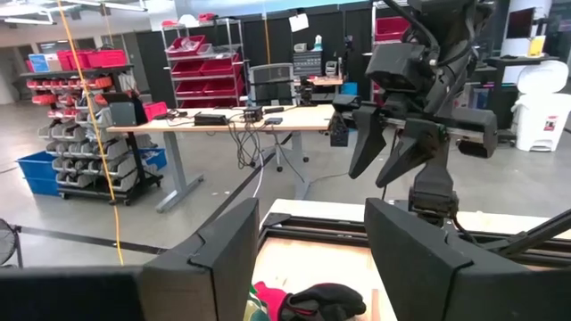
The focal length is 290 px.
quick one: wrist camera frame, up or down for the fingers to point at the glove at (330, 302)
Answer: Down
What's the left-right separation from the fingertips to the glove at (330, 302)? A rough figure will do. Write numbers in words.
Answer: Right by fifty-six millimetres
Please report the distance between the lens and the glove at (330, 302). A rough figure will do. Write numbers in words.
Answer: Four hundred fifty-three millimetres
